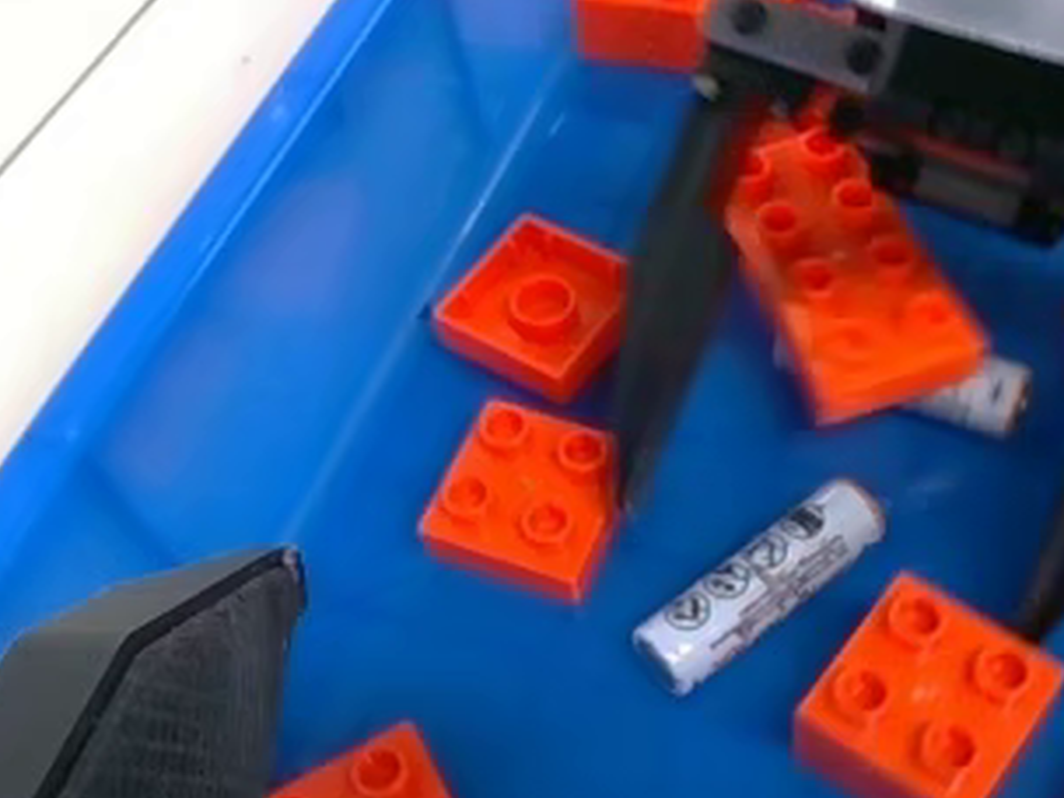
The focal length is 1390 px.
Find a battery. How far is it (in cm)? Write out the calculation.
Pixel: (754, 586)
Edge pixels: (660, 663), (873, 498)
Apparent span = √((873 − 660)² + (663 − 498)²) = 269 px
Actual span ≈ 4.5 cm
Depth = focal length × actual span / apparent span = 1390 × 4.5 / 269 = 23.3 cm
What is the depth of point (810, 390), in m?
0.24
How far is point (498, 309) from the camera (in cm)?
26.1
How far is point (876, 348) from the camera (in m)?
0.24
